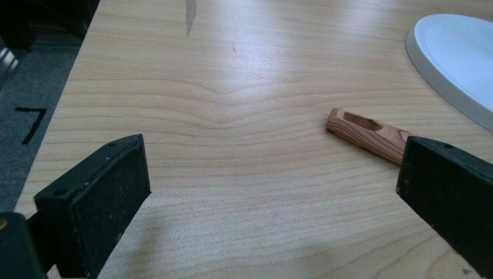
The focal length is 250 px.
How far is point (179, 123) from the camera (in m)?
0.140
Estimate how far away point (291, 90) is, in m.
0.174
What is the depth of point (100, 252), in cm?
6.1
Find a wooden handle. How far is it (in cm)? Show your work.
Position in the image: (377, 136)
Endpoints: (362, 146), (372, 120)
Size in the image = sqrt((372 - 362)**2 + (146 - 120)**2) = 28 px
Physical size ~ 1.7 cm
Depth = focal length * physical size / size in the image = 250 * 1.7 / 28 = 15.2 cm
